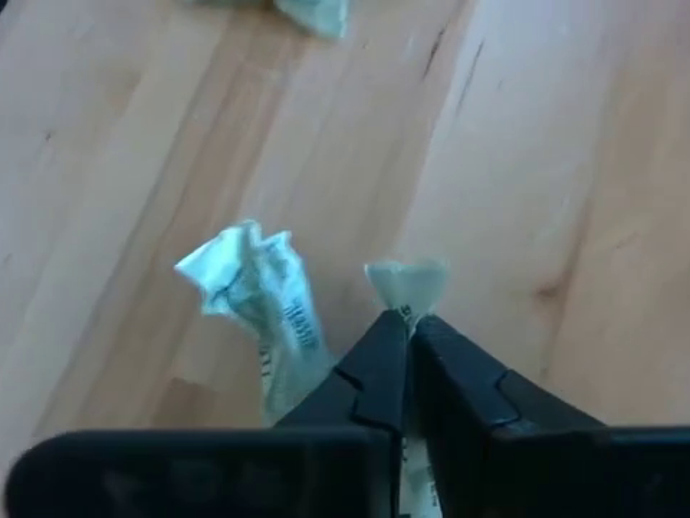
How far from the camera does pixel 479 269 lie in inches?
4.65

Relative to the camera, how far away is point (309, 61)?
13.8 cm

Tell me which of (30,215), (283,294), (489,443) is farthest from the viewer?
(30,215)

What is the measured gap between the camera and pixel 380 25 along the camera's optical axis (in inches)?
5.45

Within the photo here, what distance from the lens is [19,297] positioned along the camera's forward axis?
0.128 m

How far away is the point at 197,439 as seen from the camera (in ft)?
0.117

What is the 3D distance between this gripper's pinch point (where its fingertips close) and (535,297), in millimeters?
33

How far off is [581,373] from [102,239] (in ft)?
0.422

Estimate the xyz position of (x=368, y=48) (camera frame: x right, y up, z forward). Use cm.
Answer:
(0.7, 6.2, 13.7)

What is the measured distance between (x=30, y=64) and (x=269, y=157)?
82mm

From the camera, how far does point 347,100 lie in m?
0.133

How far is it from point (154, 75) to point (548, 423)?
0.139 metres

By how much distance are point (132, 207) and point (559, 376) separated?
0.120 m

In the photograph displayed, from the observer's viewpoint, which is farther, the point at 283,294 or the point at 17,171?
the point at 17,171

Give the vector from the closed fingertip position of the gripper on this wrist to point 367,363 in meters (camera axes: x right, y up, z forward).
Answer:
(-0.014, 0.001, -0.030)

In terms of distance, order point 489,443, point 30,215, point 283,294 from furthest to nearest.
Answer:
point 30,215 → point 283,294 → point 489,443

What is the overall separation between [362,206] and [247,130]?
0.040m

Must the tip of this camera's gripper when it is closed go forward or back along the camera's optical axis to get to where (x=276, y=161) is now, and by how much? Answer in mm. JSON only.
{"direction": "forward", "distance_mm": 22}

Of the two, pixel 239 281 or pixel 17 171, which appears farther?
pixel 17 171

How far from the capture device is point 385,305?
0.387 feet

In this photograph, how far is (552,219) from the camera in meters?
0.120

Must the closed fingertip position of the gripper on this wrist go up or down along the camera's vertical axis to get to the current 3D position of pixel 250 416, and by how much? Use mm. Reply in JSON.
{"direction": "down", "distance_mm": 20}

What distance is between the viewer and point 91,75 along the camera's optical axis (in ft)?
0.470

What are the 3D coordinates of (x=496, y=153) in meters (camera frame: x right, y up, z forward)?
(0.041, 0.029, 0.125)

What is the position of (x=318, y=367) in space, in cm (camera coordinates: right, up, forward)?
(-0.6, -2.5, 11.0)

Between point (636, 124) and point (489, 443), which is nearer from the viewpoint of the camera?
point (489, 443)

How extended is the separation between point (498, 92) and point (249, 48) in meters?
0.074
